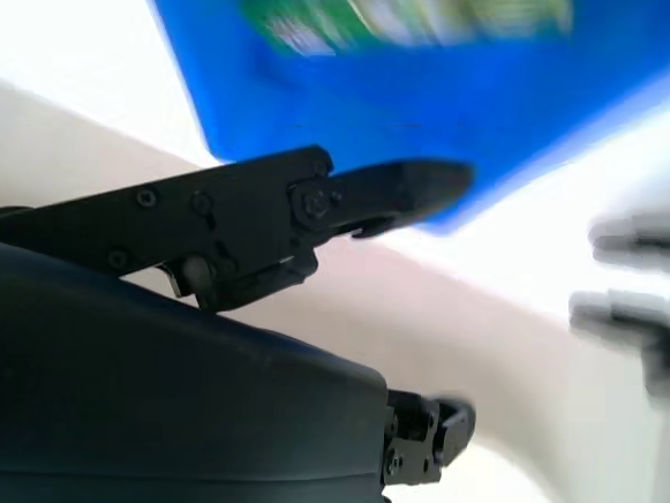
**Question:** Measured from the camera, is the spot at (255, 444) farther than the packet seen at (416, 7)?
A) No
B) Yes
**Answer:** A) No

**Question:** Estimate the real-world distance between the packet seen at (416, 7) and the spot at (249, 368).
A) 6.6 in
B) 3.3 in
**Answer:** A) 6.6 in

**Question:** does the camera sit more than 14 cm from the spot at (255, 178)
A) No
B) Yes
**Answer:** A) No

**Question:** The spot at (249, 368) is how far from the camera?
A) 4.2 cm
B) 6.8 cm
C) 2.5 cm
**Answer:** B) 6.8 cm

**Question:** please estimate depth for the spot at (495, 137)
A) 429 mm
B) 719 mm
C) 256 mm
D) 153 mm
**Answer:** C) 256 mm

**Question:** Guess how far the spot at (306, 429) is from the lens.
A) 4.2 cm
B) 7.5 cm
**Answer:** B) 7.5 cm

